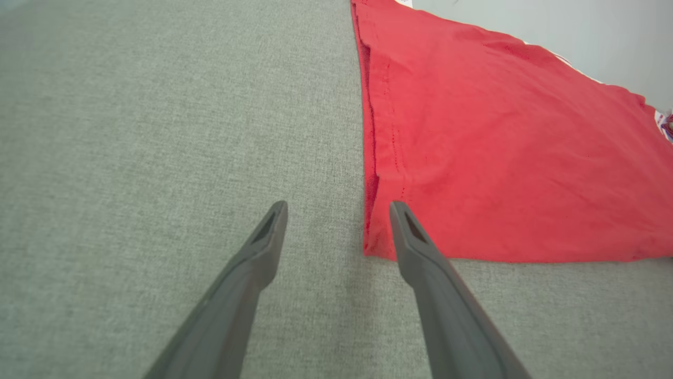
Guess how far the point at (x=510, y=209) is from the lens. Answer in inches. around 5.9 in
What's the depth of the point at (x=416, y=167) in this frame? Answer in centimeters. around 14.5 cm
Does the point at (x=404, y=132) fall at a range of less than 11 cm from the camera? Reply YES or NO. NO
